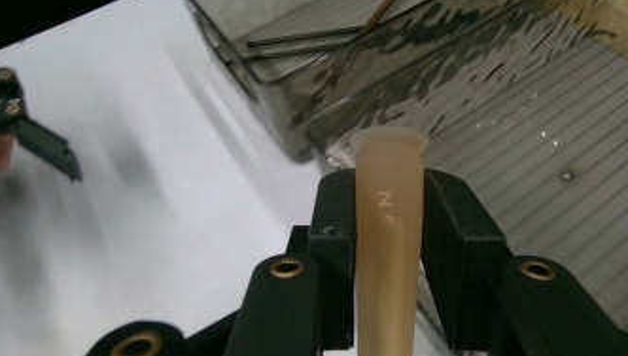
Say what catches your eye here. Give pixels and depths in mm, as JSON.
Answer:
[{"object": "tan handle", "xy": [386, 230], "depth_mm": 80}]

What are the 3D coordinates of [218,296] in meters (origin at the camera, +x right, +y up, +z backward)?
(-0.054, -0.068, -0.241)

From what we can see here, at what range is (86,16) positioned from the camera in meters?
0.425

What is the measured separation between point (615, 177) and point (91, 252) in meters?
0.328

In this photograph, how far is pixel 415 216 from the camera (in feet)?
0.263

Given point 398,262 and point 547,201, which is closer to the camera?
point 398,262

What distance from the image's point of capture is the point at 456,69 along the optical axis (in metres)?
0.233

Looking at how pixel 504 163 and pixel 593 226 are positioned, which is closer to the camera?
pixel 593 226

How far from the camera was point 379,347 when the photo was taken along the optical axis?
8.1 cm

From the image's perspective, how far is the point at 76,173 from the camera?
0.252 m

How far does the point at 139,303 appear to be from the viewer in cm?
24.9

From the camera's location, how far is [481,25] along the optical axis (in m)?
0.217

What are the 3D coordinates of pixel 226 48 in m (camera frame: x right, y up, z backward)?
(-0.052, 0.078, -0.251)

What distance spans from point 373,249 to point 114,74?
0.355 m

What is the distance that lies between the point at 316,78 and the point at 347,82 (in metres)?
0.024

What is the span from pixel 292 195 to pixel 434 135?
0.337ft

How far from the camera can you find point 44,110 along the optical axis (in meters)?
0.358

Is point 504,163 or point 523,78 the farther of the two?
point 523,78
